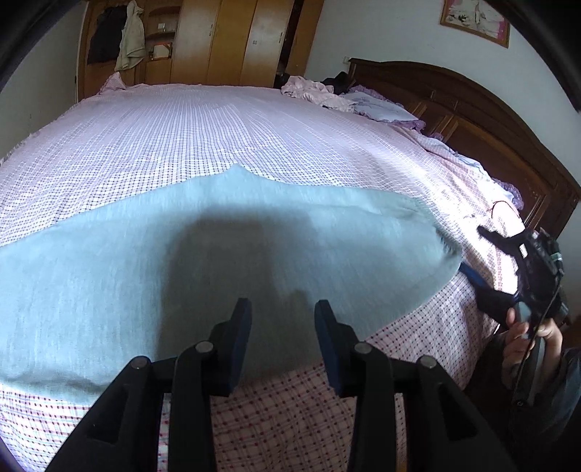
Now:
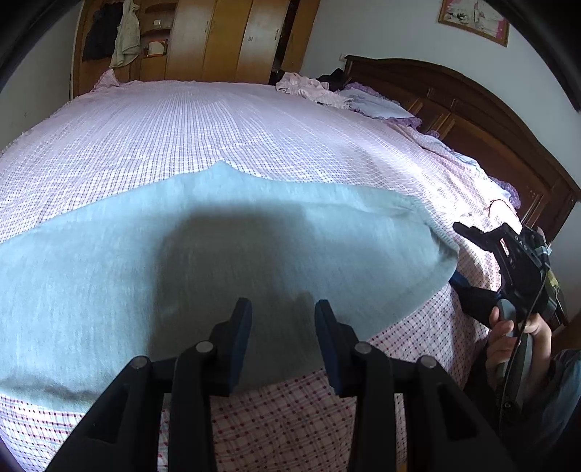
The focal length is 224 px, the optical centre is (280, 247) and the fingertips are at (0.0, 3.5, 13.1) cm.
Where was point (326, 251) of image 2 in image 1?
[334, 250]
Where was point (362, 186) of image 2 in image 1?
[370, 189]
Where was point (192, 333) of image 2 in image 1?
[203, 328]
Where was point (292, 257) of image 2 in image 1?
[303, 256]
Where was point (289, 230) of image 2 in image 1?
[301, 230]
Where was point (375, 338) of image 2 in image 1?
[385, 329]
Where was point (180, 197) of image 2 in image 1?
[199, 198]
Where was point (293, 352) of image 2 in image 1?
[295, 348]
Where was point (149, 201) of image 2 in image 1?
[169, 201]
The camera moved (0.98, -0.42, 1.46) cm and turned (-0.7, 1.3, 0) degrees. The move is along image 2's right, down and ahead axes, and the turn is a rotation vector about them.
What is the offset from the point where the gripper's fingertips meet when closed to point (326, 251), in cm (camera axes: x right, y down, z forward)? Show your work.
Match in image 1: (334, 250)
Lens distortion: small
Corrected for the turn = (334, 250) rotated by (0.7, -1.3, 0) degrees = (329, 247)
Shift in y = 247 - 251 = -4 px, too small to triangulate
Estimated depth ≈ 20.1 cm
Right of the camera = (x - centre x) × depth / focal length = (326 - 280) × 20.1 / 224 = 4.1 cm
Down from the camera = (y - centre y) × depth / focal length = (251 - 247) × 20.1 / 224 = 0.4 cm
Offset = (right, down, depth) - fingertips = (4.1, 0.4, 20.1) - (0.0, 3.5, 13.1) = (4.1, -3.1, 7.0) cm
Is that point where the fingertips would close? no
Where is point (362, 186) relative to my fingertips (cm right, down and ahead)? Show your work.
Match in image 1: (370, 189)
Lens distortion: small
Corrected for the turn = (370, 189) rotated by (0.7, -1.3, 0) degrees = (364, 187)
Shift in x = 364 - 362 = 2 px, too small to triangulate
Estimated depth ≈ 31.1 cm
Right of the camera ≈ 12.4 cm
Down from the camera ≈ -9.2 cm
Offset = (right, down, depth) - fingertips = (12.4, -9.2, 31.1) - (0.0, 3.5, 13.1) = (12.4, -12.7, 18.0) cm
Is that point where the fingertips would close? no
